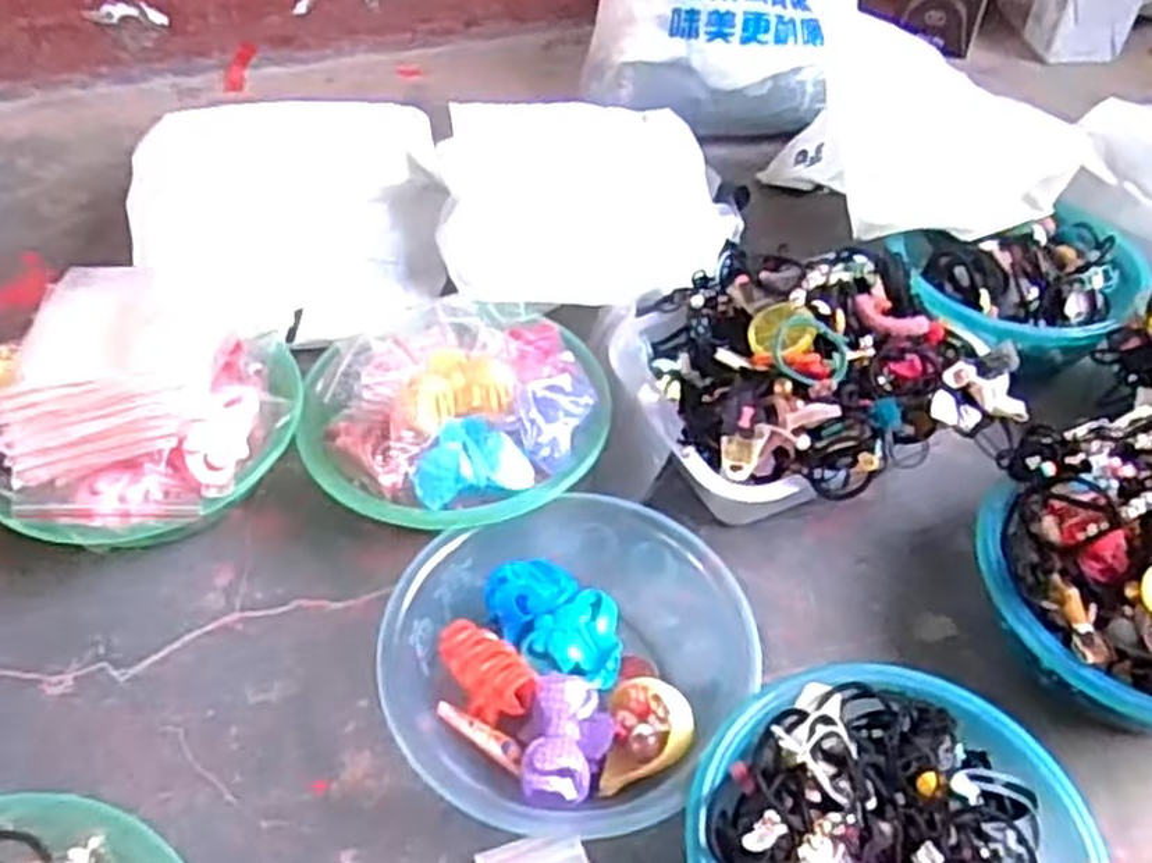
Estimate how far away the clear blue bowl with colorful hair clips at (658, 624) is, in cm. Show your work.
Edge pixels: (374, 665), (762, 665)
True size ≈ 26.0 cm
Size in pixels = 762 - 374 = 388 px
Focal length ≈ 1000 px
Distance from the camera = focal length × true size / size in pixels = 1000 × 26.0 / 388 = 67.0 cm
